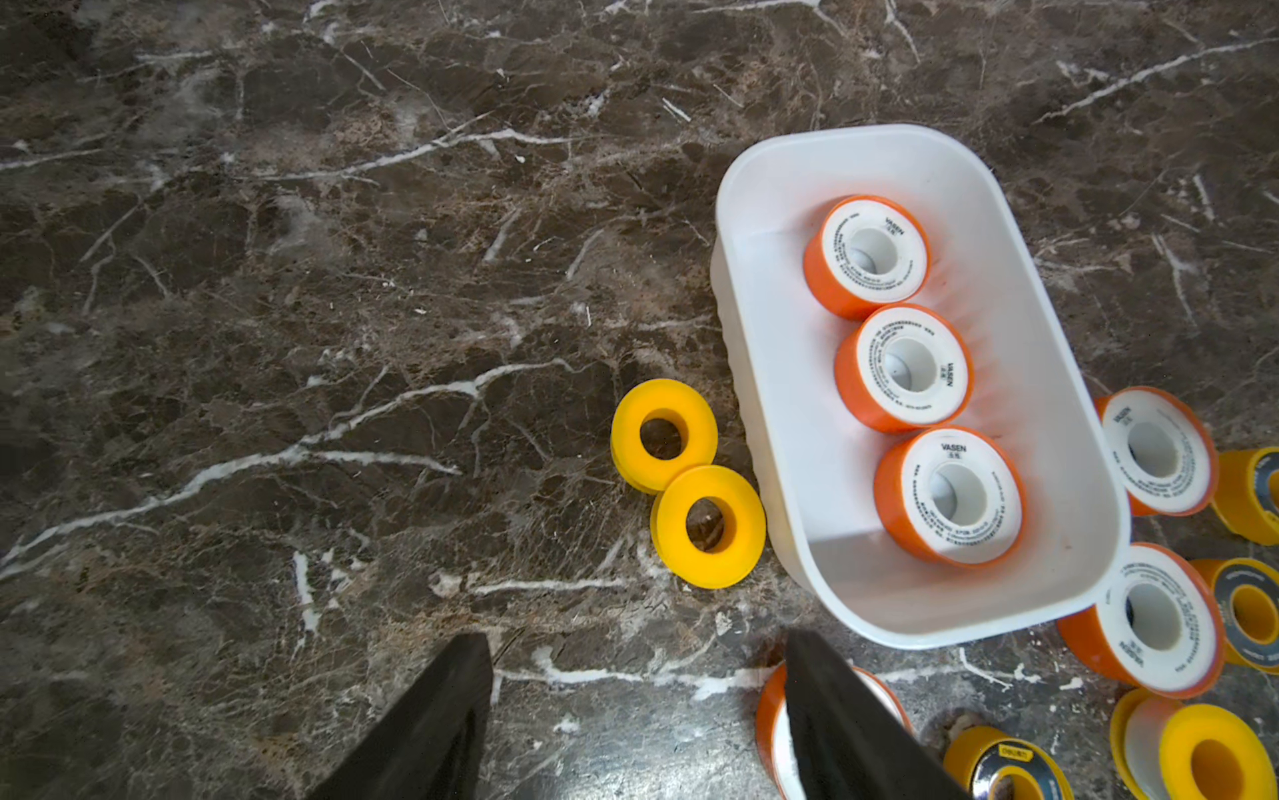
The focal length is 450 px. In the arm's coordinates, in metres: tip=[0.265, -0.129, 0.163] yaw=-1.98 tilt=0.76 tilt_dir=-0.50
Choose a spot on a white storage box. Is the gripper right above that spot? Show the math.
White storage box: at (912, 604)
Spot straight below the gripper: (612, 585)
Gap right in the picture ≈ 0.149 m
Gap up in the picture ≈ -0.007 m
Picture right, in the arm's axes = (cos(yaw), sin(yaw)) = (cos(-1.98), sin(-1.98)) = (-0.398, -0.917)
Picture up, in the arm's axes = (-sin(yaw), cos(yaw)) = (0.917, -0.398)
Move = gap right × picture right + gap up × picture up = 0.149 × (-0.398, -0.917) + (-0.007) × (0.917, -0.398) = (-0.066, -0.134) m
Goal = tip + move = (0.265, -0.129) + (-0.066, -0.134) = (0.199, -0.263) m
Distance to move = √((-0.066)² + (-0.134)²) = 0.149 m
Lined up (within 0.02 m)? 0.149 ≥ 0.02, so no
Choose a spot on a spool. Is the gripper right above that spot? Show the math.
Spool: at (868, 248)
Spot straight below the gripper: (612, 585)
Gap right in the picture ≈ 0.162 m
Gap up in the picture ≈ 0.189 m
Picture right, in the arm's axes = (cos(yaw), sin(yaw)) = (cos(-1.98), sin(-1.98)) = (-0.398, -0.917)
Picture up, in the arm's axes = (-sin(yaw), cos(yaw)) = (0.917, -0.398)
Move = gap right × picture right + gap up × picture up = 0.162 × (-0.398, -0.917) + 0.189 × (0.917, -0.398) = (0.109, -0.224) m
Goal = tip + move = (0.265, -0.129) + (0.109, -0.224) = (0.374, -0.353) m
Distance to move = √(0.109² + (-0.224)²) = 0.249 m
Lined up (within 0.02 m)? 0.249 ≥ 0.02, so no
